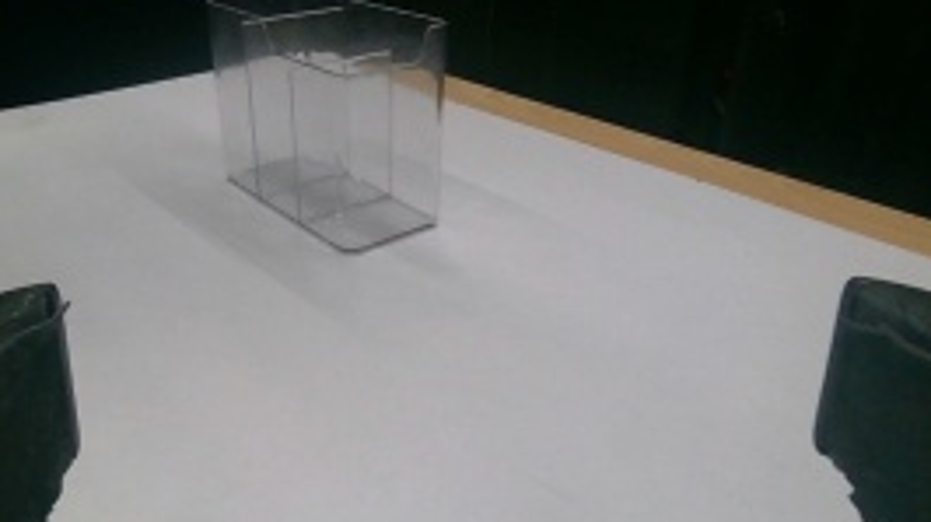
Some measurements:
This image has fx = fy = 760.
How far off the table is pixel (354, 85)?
0.080 metres
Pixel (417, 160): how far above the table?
0.039 metres
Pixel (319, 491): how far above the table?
0.000 metres
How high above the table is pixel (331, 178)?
0.036 metres
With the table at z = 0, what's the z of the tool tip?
0.111 metres
